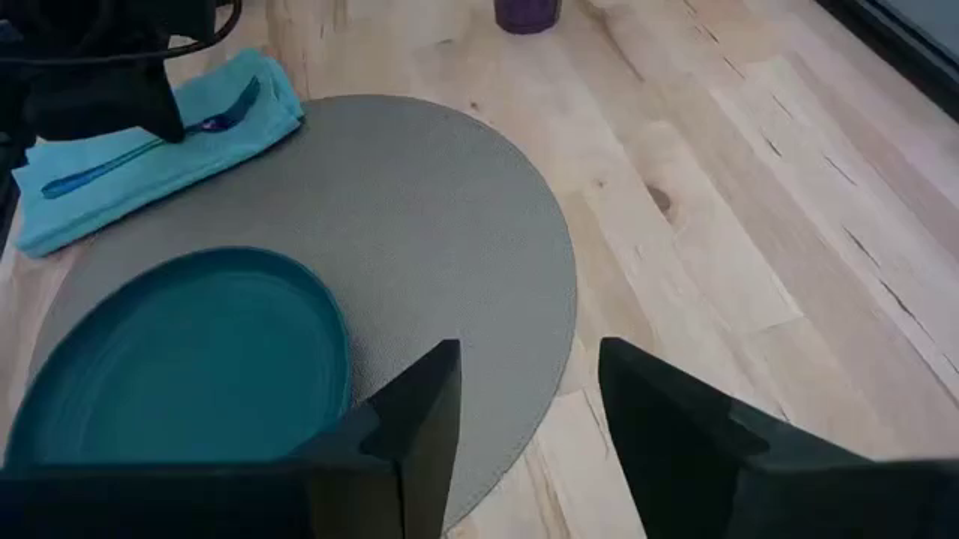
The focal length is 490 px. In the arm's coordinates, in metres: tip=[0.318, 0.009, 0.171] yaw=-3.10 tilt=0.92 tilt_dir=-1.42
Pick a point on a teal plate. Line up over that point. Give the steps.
Teal plate: at (195, 375)
Going straight down, the gripper lands at: (546, 482)
Offset right in the image ≈ -0.218 m
Offset up in the image ≈ 0.064 m
Image right, in the arm's axes = (cos(yaw), sin(yaw)) = (cos(-3.10), sin(-3.10)) = (-0.999, -0.042)
Image up, in the arm's axes = (-sin(yaw), cos(yaw)) = (0.042, -0.999)
Move = offset right × image right + offset up × image up = -0.218 × (-0.999, -0.042) + 0.064 × (0.042, -0.999) = (0.220, -0.055) m
Target = tip + move = (0.318, 0.009) + (0.220, -0.055) = (0.538, -0.046) m
Distance to move = √(0.220² + (-0.055)²) = 0.227 m
Already lined up (within 0.02 m)? 0.227 ≥ 0.02, so no
